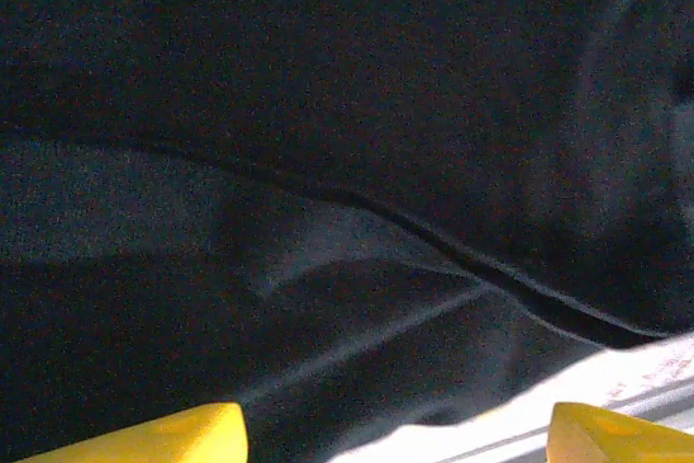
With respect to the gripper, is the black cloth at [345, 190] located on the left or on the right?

My answer: left.

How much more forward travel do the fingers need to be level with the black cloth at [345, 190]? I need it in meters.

The black cloth at [345, 190] is 0.038 meters ahead.

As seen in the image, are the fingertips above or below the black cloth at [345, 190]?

In the image, the fingertips are below the black cloth at [345, 190].

